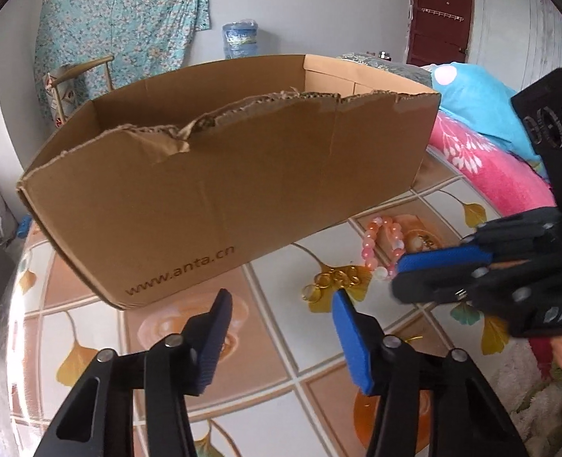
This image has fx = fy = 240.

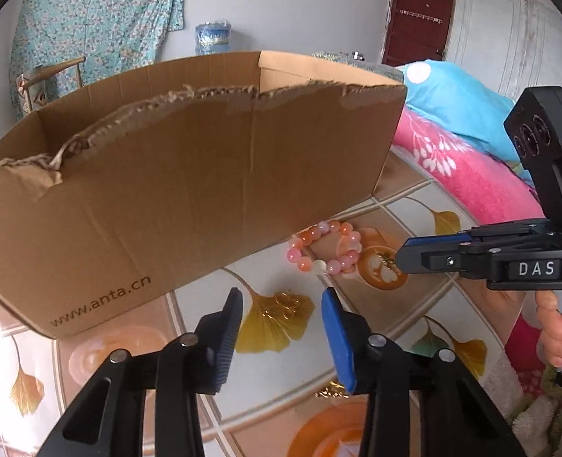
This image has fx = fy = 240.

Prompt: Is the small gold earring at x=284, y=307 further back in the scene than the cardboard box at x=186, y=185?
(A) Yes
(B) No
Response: A

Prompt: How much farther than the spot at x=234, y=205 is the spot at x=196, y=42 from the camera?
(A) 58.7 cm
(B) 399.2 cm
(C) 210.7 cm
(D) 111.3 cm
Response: D

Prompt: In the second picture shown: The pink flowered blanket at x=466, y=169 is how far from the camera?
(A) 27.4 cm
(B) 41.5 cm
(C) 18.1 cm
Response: A

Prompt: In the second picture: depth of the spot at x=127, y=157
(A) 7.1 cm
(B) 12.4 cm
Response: A

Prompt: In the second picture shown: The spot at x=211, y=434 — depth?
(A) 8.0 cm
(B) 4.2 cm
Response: A

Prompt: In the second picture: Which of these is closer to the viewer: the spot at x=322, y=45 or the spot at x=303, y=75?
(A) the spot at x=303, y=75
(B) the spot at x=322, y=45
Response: A

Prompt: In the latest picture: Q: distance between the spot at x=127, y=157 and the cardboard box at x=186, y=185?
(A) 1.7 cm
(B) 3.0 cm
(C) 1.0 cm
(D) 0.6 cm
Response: B

